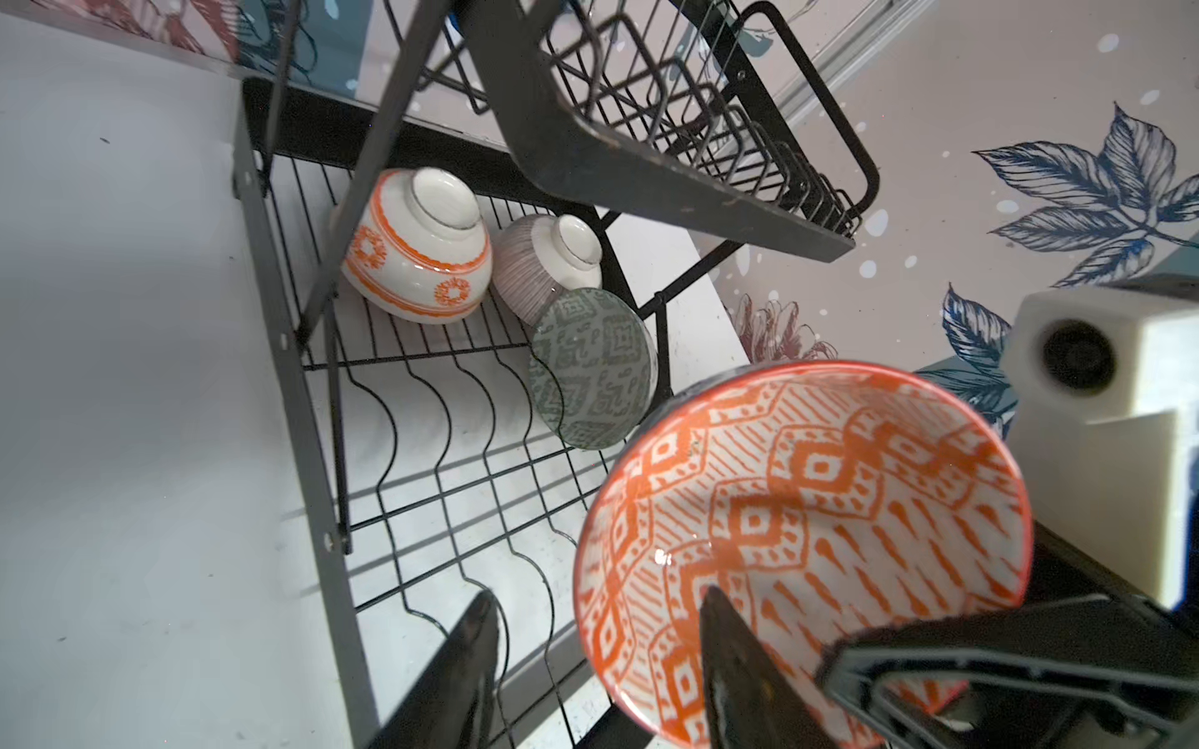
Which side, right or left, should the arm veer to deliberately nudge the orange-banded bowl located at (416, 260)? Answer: left
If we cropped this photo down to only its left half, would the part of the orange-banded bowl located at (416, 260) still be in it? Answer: yes
